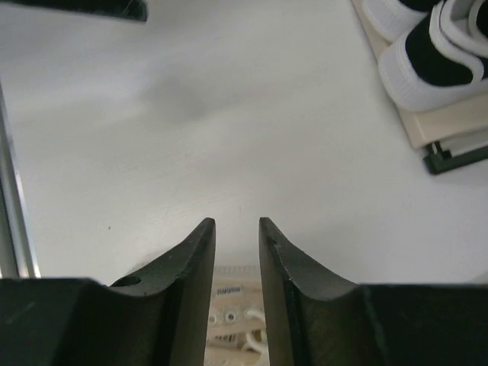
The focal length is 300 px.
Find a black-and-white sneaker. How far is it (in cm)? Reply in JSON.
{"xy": [435, 68], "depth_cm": 25.6}
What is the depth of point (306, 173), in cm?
33.1
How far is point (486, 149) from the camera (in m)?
0.279
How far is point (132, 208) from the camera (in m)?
0.334
